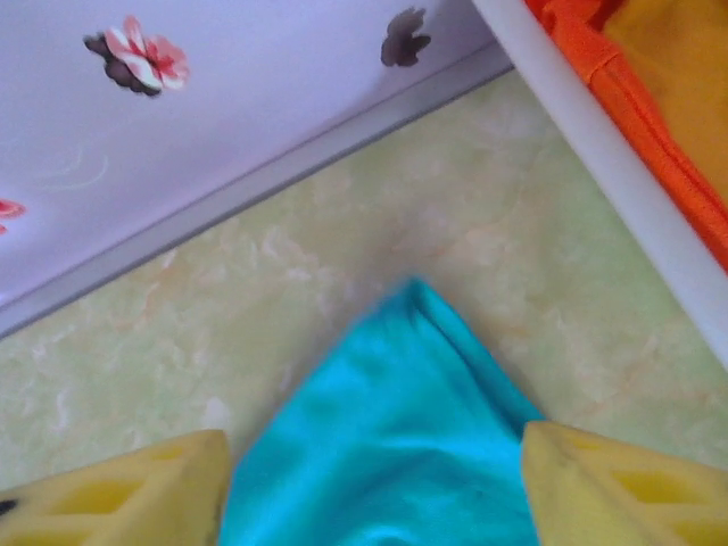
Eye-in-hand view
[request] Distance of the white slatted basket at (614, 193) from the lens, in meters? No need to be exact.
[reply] 0.13 m
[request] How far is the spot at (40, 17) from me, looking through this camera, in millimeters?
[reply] 185 mm
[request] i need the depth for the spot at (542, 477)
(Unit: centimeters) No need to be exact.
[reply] 9 cm
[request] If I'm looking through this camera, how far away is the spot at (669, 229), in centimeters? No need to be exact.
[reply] 12 cm
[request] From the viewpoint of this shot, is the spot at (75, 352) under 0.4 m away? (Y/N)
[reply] Y
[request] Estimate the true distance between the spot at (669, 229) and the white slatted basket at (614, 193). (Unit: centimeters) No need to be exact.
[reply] 2 cm
